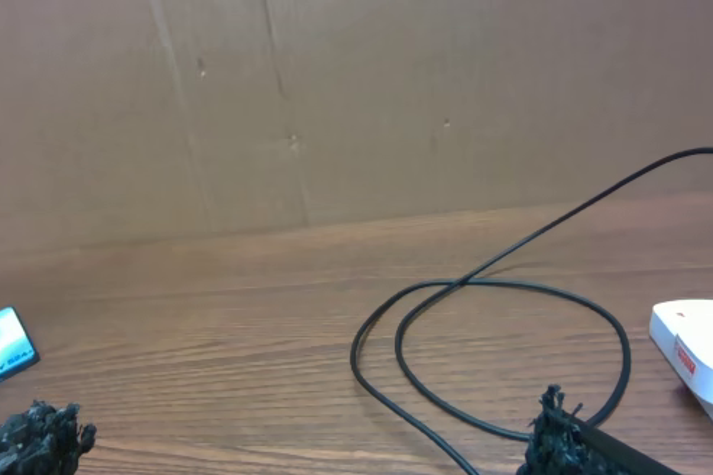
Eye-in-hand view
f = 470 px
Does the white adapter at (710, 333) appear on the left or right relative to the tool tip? right
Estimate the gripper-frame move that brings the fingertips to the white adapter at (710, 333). right: 233 mm; down: 80 mm; forward: 157 mm
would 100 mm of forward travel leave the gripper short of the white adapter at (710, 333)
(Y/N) Y
